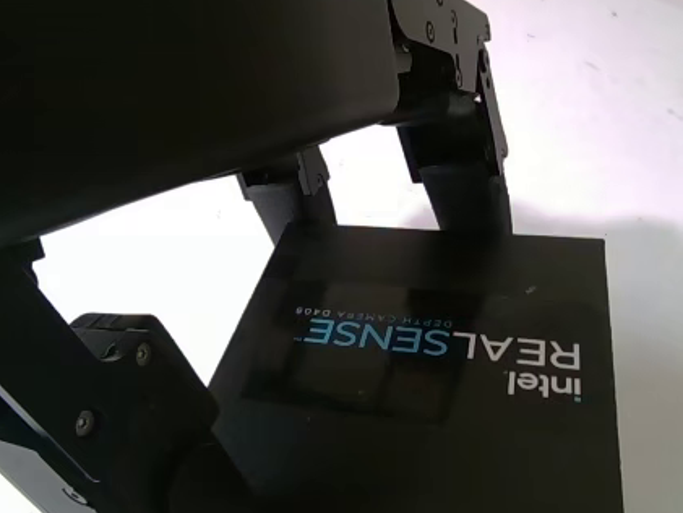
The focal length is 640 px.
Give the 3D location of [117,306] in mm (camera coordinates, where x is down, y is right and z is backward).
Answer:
(18, -83, -235)

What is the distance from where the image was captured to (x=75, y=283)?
238mm

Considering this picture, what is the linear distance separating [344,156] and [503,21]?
0.25 meters

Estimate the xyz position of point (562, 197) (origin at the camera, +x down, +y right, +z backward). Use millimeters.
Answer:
(-32, 121, -347)

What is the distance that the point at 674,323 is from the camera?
11.85 inches

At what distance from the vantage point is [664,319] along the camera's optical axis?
301 mm

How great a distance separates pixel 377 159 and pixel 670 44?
1.232ft

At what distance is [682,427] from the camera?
0.26m

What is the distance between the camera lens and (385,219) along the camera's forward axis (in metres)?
0.29

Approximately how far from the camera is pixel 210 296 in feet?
0.80

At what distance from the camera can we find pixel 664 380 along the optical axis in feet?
0.90

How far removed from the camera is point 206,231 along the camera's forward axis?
0.27 m

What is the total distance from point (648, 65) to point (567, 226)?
10.03 inches

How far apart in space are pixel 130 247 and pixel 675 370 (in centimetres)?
24.0

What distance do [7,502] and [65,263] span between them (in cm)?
9.4

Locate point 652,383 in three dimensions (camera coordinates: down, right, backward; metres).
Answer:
(0.055, 0.133, -0.271)

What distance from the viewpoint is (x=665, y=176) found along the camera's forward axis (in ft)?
1.29
